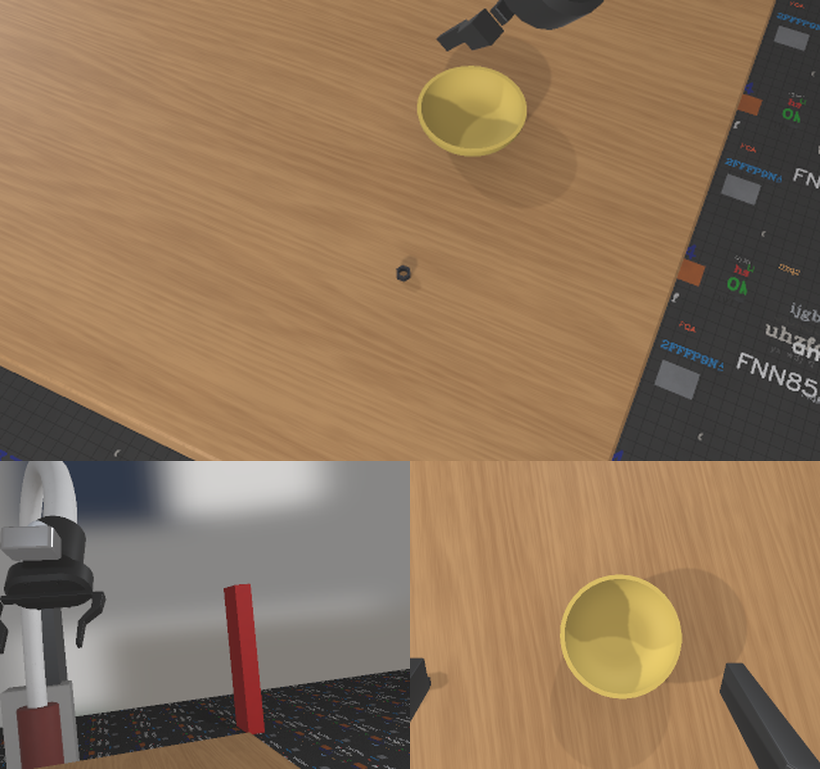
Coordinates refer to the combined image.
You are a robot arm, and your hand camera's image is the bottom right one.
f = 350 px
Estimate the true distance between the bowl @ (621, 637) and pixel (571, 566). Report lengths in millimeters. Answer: 64mm
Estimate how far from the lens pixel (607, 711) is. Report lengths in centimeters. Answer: 25.6cm
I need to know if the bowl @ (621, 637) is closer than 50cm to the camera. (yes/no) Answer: yes
